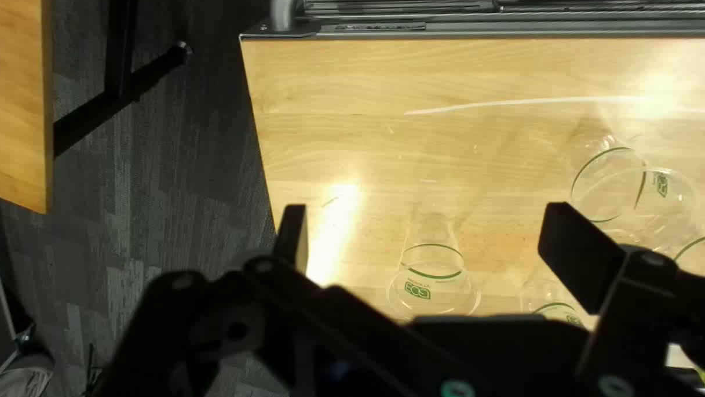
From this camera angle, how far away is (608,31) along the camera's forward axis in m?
0.377

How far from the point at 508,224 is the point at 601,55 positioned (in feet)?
0.656

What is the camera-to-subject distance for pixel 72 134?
916 mm

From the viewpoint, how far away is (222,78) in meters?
1.422

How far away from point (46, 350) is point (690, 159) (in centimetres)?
328.0

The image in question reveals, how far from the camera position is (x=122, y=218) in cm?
186.7

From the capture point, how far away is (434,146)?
1.495 ft

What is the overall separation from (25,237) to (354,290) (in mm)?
2130

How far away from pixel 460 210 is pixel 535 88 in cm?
15.6

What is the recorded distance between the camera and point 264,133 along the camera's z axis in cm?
47.9

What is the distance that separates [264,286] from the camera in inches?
3.90

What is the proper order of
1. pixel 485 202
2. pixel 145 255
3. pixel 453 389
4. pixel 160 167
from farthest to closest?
pixel 145 255 > pixel 160 167 > pixel 485 202 > pixel 453 389

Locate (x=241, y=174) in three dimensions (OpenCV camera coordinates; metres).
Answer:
(-0.421, -0.090, 1.627)

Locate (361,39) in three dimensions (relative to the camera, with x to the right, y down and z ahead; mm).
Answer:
(9, -152, 406)

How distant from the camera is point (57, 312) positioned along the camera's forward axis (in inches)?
93.18

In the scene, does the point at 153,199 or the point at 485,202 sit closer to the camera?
the point at 485,202

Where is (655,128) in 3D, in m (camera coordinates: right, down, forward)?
(0.295, -0.068, 0.412)

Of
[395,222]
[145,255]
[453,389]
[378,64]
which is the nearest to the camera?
[453,389]

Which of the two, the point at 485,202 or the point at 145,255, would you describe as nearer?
the point at 485,202

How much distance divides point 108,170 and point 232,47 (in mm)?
793

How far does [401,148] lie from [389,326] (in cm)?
39.0

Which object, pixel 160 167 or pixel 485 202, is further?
pixel 160 167

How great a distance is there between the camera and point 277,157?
0.494 m
